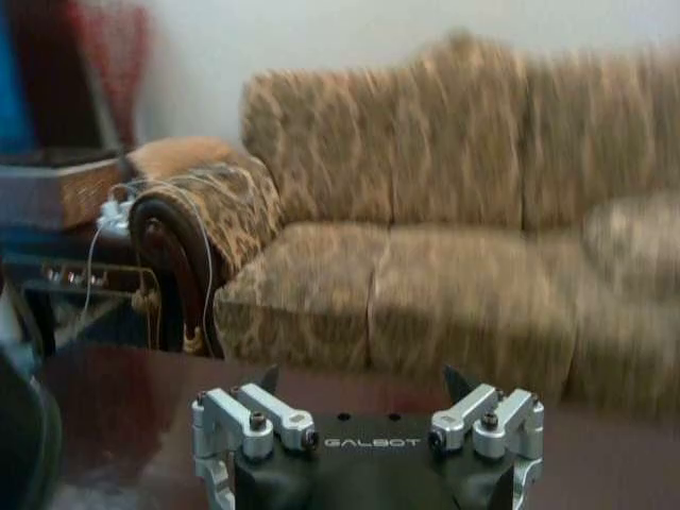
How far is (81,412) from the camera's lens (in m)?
0.616

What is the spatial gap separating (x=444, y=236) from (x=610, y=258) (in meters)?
0.541

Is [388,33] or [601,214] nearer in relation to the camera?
[601,214]

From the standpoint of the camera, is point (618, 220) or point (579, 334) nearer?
point (579, 334)

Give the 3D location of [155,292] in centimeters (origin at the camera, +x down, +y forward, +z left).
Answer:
(9.4, 130.8, 71.2)

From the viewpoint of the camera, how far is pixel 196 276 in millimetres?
1185

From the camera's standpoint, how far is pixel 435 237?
139.0cm

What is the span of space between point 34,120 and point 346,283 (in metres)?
1.920

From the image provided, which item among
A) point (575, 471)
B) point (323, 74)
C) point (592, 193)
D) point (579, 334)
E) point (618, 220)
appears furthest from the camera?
point (323, 74)

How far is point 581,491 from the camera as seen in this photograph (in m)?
0.471

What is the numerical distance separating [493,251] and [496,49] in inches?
26.64

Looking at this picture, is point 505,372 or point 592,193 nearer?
point 505,372

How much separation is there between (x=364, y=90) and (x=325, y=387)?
1.145m

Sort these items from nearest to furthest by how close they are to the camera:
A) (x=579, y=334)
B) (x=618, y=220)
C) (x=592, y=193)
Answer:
(x=579, y=334)
(x=618, y=220)
(x=592, y=193)

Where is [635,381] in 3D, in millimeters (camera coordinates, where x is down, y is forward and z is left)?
(234, 874, -746)

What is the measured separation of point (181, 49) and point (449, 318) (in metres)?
1.866

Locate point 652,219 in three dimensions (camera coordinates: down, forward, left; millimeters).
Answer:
(-97, 1105, -997)

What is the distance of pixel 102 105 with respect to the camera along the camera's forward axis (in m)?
2.180

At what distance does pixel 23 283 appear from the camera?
1.529 metres

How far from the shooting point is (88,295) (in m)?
1.490

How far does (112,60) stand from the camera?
187.4cm

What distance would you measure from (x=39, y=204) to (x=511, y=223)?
1.951m

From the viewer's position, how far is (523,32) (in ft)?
5.144
